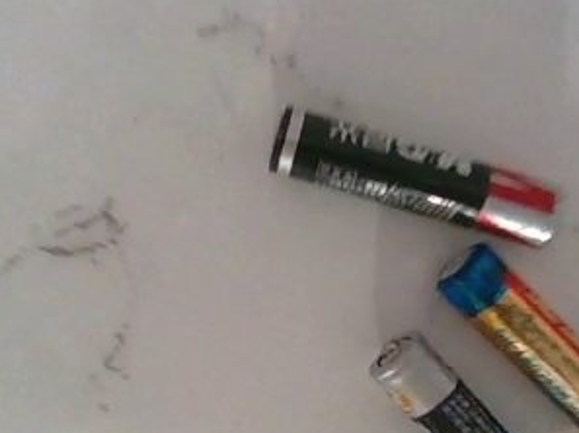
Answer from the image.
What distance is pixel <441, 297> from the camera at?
About 11.9 cm
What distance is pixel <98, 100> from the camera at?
About 11.8 cm
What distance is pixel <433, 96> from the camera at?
About 11.8 cm
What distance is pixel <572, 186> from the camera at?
About 11.9 cm
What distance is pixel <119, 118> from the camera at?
About 11.8 cm
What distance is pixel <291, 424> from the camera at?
About 12.0 cm
